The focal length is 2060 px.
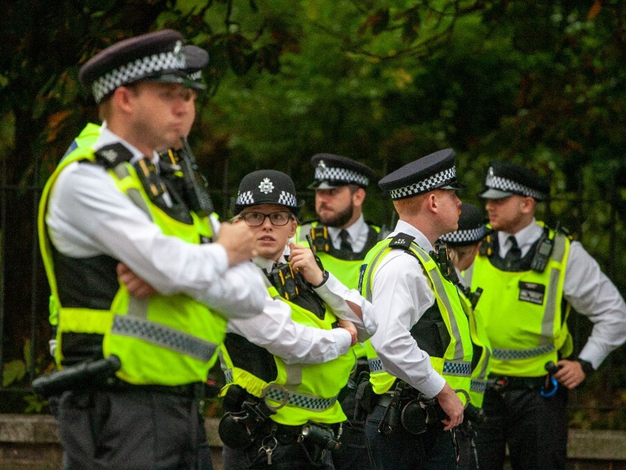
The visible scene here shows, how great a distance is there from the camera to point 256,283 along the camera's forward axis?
640 cm

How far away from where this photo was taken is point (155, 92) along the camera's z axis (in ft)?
20.9

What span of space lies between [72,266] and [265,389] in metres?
2.54

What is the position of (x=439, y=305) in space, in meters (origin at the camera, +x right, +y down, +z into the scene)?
(0.58, 0.32, 9.48)

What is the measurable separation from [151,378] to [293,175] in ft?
33.0

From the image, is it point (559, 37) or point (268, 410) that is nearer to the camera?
point (268, 410)

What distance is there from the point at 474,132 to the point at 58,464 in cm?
1000

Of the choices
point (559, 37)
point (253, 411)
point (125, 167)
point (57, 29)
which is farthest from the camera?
point (559, 37)

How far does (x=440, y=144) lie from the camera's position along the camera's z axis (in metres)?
23.2

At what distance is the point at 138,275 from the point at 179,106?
2.24 ft

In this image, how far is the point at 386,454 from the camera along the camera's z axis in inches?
382

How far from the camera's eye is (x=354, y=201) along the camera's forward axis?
14405 mm

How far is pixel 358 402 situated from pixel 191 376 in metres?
4.01

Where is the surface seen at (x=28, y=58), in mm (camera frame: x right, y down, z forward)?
(-1987, -1233, 14390)

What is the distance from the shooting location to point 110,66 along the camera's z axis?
249 inches

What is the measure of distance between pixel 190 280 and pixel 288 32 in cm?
1388

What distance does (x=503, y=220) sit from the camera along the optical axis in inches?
522

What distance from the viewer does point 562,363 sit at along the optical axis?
12.8 metres

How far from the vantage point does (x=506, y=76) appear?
23055 millimetres

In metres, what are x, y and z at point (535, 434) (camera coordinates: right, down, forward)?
(1.37, 1.22, 12.62)

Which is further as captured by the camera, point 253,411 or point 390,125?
point 390,125

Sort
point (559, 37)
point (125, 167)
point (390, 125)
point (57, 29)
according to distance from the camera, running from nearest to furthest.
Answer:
point (125, 167)
point (57, 29)
point (559, 37)
point (390, 125)
